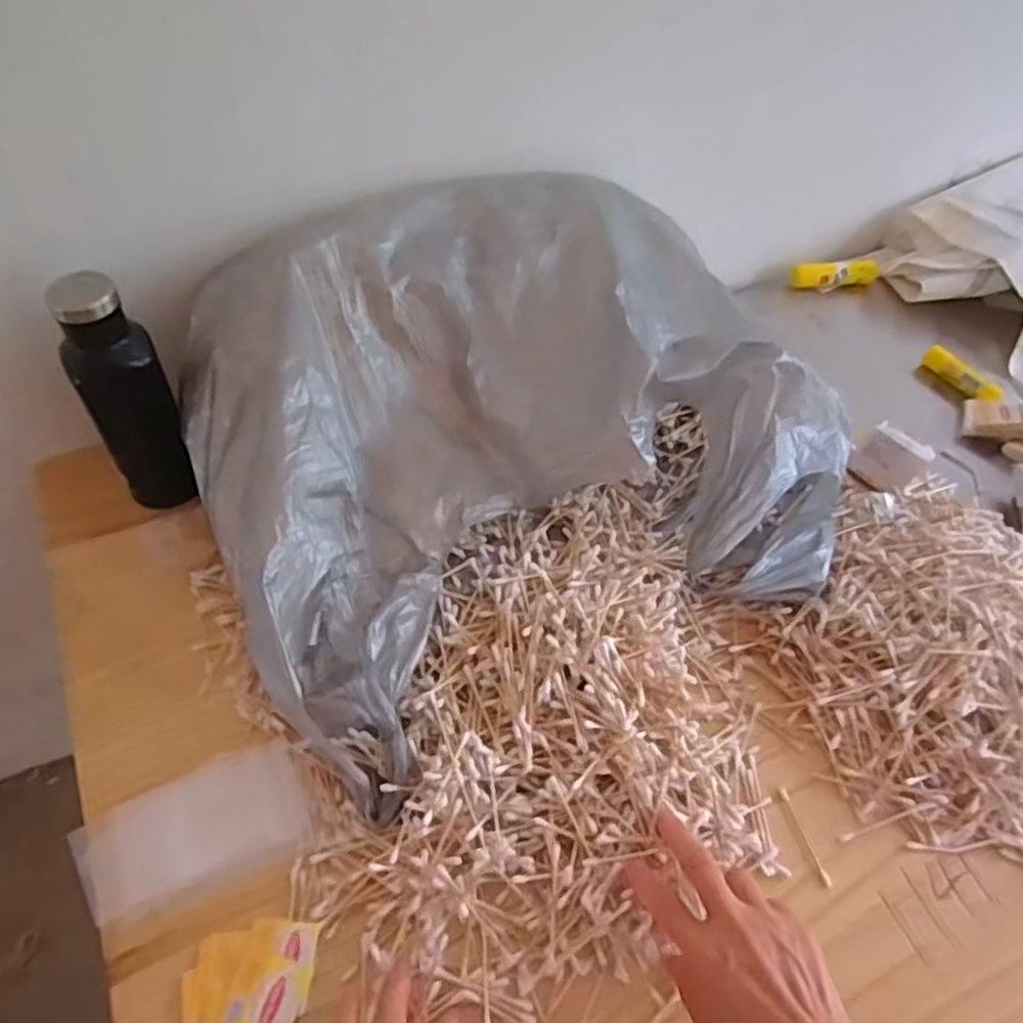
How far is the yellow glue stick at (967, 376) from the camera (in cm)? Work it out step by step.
Edge pixels: (924, 352), (998, 401)
True size ≈ 10.5 cm
Size in the image = √((998 - 924)² + (401 - 352)²) = 89 px
Focal length ≈ 780 px
Depth = focal length × true size / size in the image = 780 × 10.5 / 89 = 92.0 cm
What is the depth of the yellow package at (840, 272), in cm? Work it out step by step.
Edge pixels: (789, 279), (880, 271)
True size ≈ 12.2 cm
Size in the image = √((880 - 789)² + (279 - 271)²) = 91 px
Depth = focal length × true size / size in the image = 780 × 12.2 / 91 = 104.6 cm
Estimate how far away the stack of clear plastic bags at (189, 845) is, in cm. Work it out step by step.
Edge pixels: (83, 889), (303, 783)
True size ≈ 16.5 cm
Size in the image = √((303 - 83)² + (889 - 783)²) = 244 px
Depth = focal length × true size / size in the image = 780 × 16.5 / 244 = 52.7 cm
